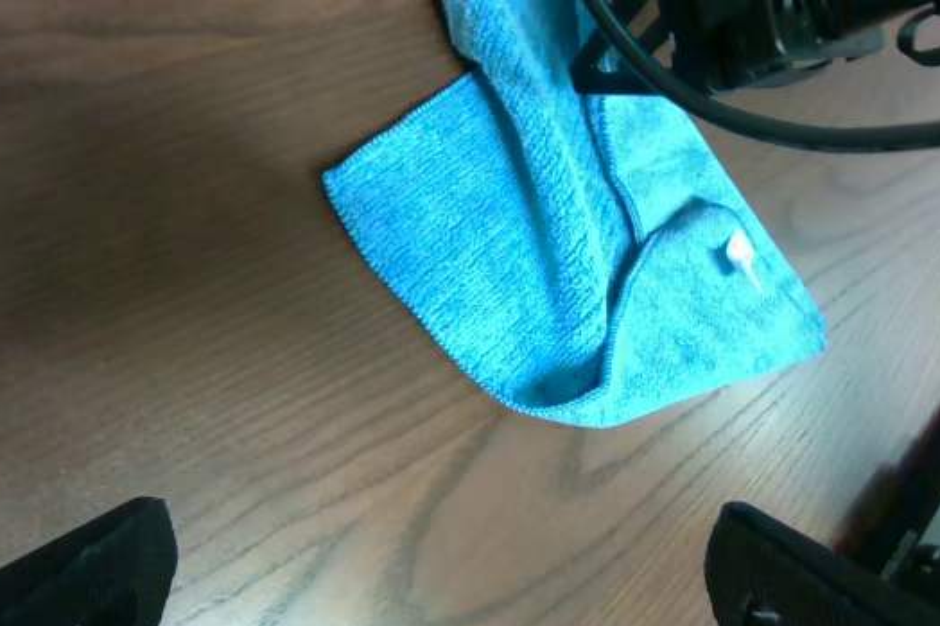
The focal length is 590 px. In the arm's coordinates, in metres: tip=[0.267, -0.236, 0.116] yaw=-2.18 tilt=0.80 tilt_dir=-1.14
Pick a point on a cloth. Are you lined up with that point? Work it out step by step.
Cloth: pixel (544, 208)
Spot straight below the gripper: (264, 484)
Error right in the image ≈ 0.105 m
Error up in the image ≈ 0.116 m
Image right, in the arm's axes = (cos(yaw), sin(yaw)) = (cos(-2.18), sin(-2.18)) = (-0.572, -0.820)
Image up, in the arm's axes = (-sin(yaw), cos(yaw)) = (0.820, -0.572)
Move = error right · image right + error up · image up = 0.105 · (-0.572, -0.820) + 0.116 · (0.820, -0.572) = (0.035, -0.152) m
New position = tip + move = (0.267, -0.236) + (0.035, -0.152) = (0.302, -0.388) m
Length of the move = √(0.035² + (-0.152)²) = 0.156 m
Lined up (within 0.02 m)? 0.156 ≥ 0.02, so no
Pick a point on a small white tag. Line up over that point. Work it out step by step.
Small white tag: pixel (739, 248)
Spot straight below the gripper: (264, 484)
Error right in the image ≈ 0.229 m
Error up in the image ≈ 0.118 m
Image right, in the arm's axes = (cos(yaw), sin(yaw)) = (cos(-2.18), sin(-2.18)) = (-0.572, -0.820)
Image up, in the arm's axes = (-sin(yaw), cos(yaw)) = (0.820, -0.572)
Move = error right · image right + error up · image up = 0.229 · (-0.572, -0.820) + 0.118 · (0.820, -0.572) = (-0.034, -0.255) m
New position = tip + move = (0.267, -0.236) + (-0.034, -0.255) = (0.233, -0.491) m
Length of the move = √((-0.034)² + (-0.255)²) = 0.257 m
Lined up before moving (within 0.02 m)? 0.257 ≥ 0.02, so no
